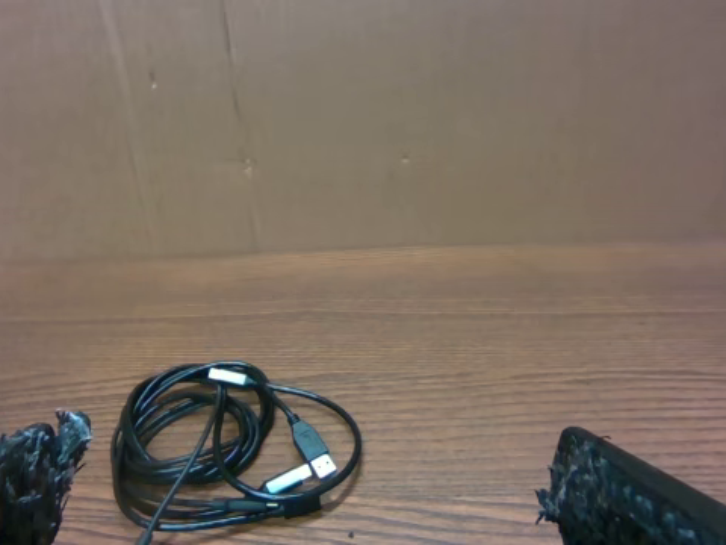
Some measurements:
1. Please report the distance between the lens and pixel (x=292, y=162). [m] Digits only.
0.597
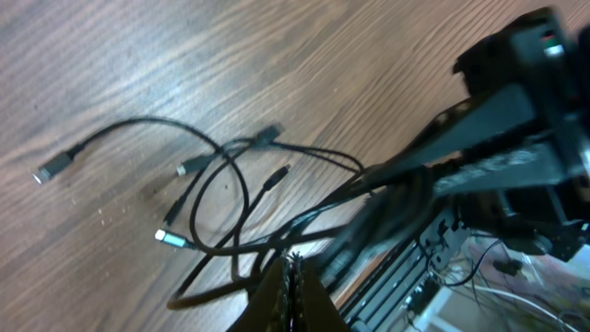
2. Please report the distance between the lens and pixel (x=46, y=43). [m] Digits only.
0.260
